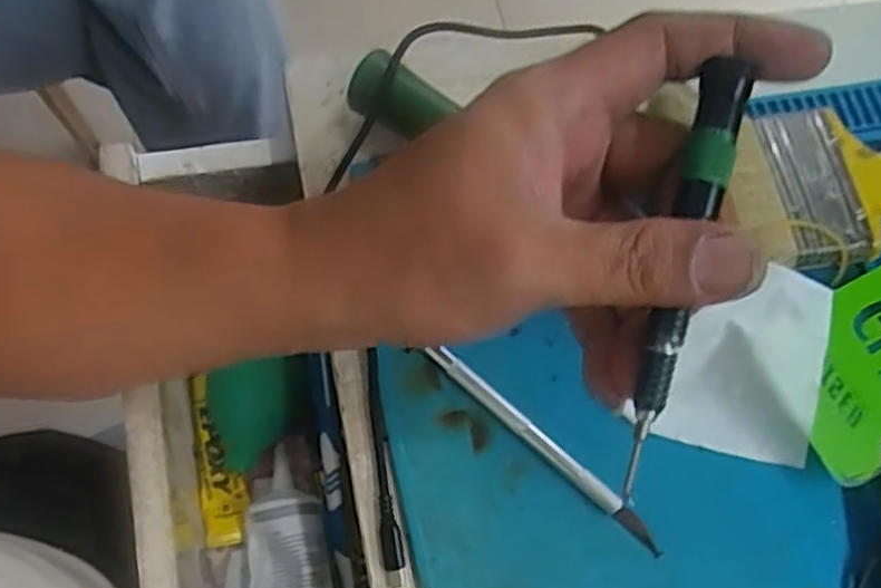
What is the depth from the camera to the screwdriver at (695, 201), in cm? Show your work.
Edges: (732, 56), (624, 502)
True span parallel to the image plane ≈ 13.6 cm
Span in the image = sqrt((732 - 624)^2 + (502 - 56)^2) = 459 px
Focal length ≈ 800 px
Depth = focal length * true span / span in the image = 800 * 13.6 / 459 = 23.7 cm
